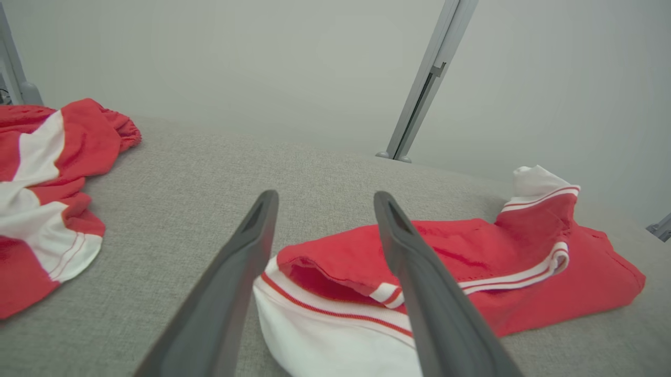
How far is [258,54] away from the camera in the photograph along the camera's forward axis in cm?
60.0

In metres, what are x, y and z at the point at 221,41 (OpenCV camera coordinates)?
(-0.260, -0.323, 0.583)

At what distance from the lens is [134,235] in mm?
198

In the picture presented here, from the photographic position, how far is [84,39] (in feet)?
1.887

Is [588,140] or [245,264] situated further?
[588,140]

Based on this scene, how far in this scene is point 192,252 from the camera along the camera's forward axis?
197mm

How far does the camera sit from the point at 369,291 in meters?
0.155

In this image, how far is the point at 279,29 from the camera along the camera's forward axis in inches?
22.45

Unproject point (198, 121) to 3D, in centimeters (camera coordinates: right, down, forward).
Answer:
(-36.7, -16.3, 69.2)

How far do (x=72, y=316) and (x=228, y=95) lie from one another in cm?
60.2

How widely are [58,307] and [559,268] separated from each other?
0.340 metres

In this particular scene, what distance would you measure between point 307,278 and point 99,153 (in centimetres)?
25.4

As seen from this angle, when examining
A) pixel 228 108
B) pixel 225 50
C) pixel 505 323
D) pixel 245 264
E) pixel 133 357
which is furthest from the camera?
pixel 228 108

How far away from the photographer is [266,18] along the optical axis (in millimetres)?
559

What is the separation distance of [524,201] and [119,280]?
1.227 feet

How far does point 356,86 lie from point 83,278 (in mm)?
611

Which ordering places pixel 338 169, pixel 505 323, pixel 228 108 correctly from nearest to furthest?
1. pixel 505 323
2. pixel 338 169
3. pixel 228 108

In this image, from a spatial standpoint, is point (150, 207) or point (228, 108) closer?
point (150, 207)

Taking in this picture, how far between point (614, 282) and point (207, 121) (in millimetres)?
816

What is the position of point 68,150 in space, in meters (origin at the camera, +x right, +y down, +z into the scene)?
(-0.254, -0.029, 0.234)

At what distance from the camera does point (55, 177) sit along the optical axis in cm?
21.1

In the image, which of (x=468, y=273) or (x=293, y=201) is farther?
(x=293, y=201)

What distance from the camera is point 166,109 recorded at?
0.676 meters
